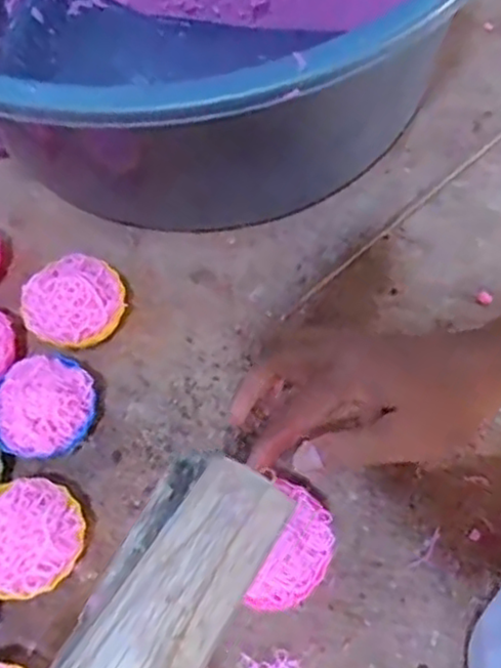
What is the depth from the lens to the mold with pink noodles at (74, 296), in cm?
44.6
